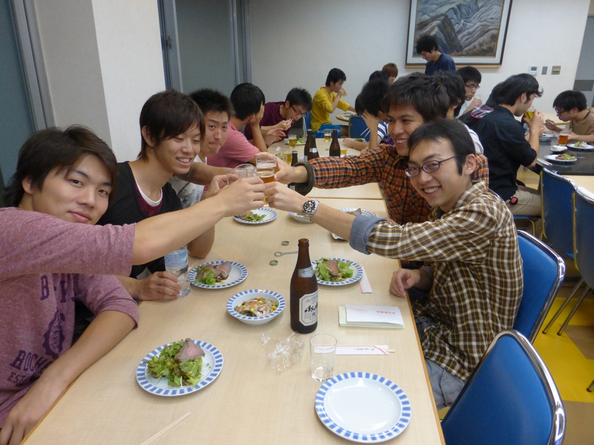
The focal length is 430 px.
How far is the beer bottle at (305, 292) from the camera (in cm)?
122.1
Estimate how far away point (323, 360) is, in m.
1.023
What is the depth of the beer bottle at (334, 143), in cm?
294.6
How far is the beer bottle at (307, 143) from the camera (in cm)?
298.1
